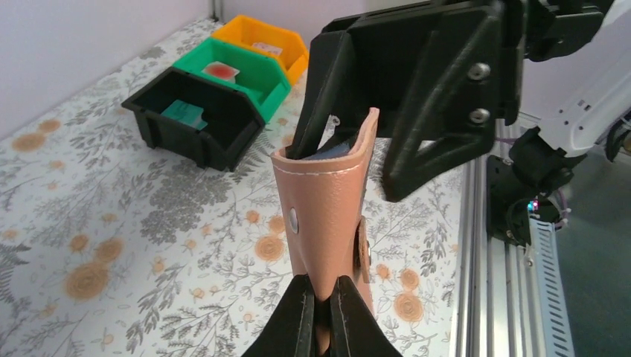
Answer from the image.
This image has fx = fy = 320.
<question>Tell me if the black bin at column 216, row 145 would slide into a 4 in opening without touching the sides.</question>
<answer>Nope.</answer>
<question>What size is the black bin at column 216, row 145 along its longest edge (inches)?</question>
<answer>7.4</answer>
<question>Estimate how far the orange bin at column 246, row 33 lies from the black bin at column 216, row 145 in the physical scene. Answer in inches.</question>
<answer>14.4</answer>
<question>Which is nearer to the camera, would you say: the black bin at column 216, row 145 or the orange bin at column 246, row 33?</question>
<answer>black bin</answer>
